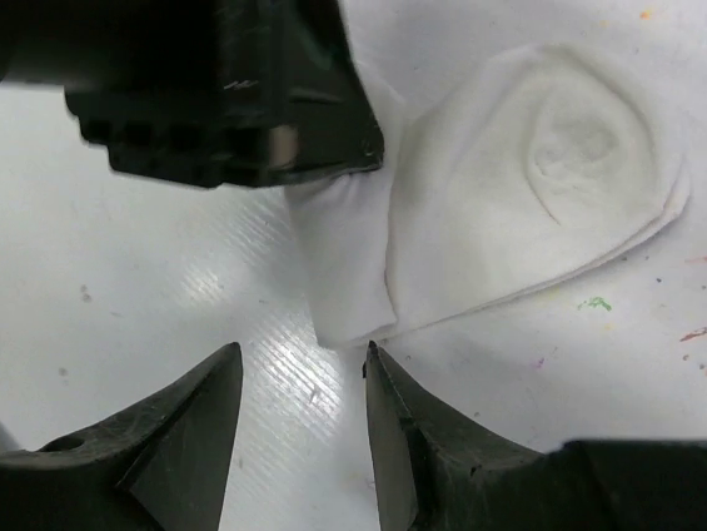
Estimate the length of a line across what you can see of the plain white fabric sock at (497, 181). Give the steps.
Actual size ≈ 14.6 cm
Edges: (295, 229), (681, 139)
Apparent size = √((681 - 295)² + (229 - 139)²) = 396 px
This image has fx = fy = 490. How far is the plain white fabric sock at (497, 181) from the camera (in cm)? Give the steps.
Depth = focal length × actual size / apparent size = 490 × 14.6 / 396 = 18.1 cm
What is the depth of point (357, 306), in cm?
19.6
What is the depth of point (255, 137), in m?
0.110
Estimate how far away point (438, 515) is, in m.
0.057
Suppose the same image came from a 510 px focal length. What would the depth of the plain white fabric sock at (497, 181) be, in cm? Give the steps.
Depth = focal length × actual size / apparent size = 510 × 14.6 / 396 = 18.8 cm
